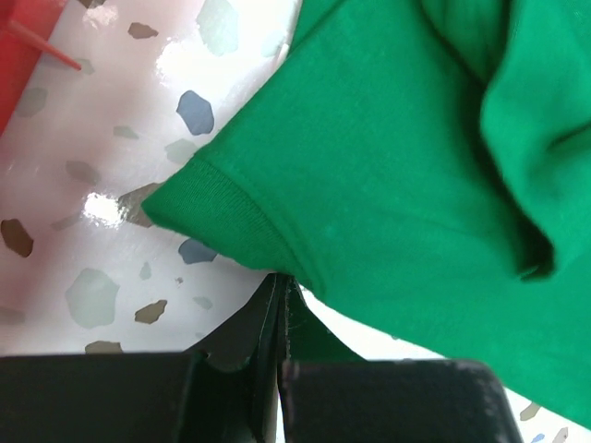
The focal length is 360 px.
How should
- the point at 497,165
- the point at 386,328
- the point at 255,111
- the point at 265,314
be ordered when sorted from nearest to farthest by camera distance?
the point at 265,314 < the point at 255,111 < the point at 497,165 < the point at 386,328

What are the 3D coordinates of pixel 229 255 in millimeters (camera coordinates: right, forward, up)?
(-25, 127, -11)

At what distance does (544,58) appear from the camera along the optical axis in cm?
13.4

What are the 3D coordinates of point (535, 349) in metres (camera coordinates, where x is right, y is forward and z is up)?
(0.130, 0.197, -0.069)

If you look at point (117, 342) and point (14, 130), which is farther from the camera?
point (117, 342)

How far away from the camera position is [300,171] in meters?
0.13

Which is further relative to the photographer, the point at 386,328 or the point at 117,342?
the point at 386,328

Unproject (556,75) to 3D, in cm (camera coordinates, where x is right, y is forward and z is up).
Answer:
(9.9, 13.8, 5.8)

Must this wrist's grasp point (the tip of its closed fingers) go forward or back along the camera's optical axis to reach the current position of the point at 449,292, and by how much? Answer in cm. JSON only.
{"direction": "forward", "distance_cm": 2.4}

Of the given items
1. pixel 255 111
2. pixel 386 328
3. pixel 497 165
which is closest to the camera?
pixel 255 111

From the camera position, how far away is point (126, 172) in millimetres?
129

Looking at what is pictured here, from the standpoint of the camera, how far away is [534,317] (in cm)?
19.2

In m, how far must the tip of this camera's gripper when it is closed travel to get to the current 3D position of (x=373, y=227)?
0.04

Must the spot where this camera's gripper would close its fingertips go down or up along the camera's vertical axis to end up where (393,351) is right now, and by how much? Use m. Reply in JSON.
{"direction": "down", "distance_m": 0.038}

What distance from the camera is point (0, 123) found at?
111 millimetres

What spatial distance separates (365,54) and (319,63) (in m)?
0.02

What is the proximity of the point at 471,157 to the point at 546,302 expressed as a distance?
0.323 feet

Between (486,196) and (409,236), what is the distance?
0.142 feet

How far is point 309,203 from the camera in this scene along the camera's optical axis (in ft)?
0.45

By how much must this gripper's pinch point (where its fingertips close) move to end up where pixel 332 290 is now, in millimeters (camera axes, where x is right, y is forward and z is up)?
(21, 5, -4)

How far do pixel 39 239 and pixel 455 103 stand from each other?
168 mm

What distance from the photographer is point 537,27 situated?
0.425 feet

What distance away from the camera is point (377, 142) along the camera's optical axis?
0.472ft

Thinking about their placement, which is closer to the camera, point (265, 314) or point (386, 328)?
point (265, 314)

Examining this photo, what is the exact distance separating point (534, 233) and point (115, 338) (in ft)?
0.63

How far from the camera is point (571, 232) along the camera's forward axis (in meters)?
0.15
